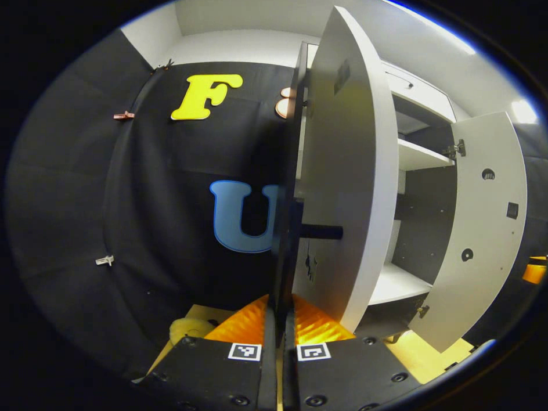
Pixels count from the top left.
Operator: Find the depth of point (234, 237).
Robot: Approx. 0.657 m.
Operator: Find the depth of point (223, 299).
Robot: Approx. 0.664 m.
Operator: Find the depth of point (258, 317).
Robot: Approx. 0.094 m.
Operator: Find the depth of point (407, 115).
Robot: Approx. 0.409 m.
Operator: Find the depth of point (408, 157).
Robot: Approx. 0.410 m.
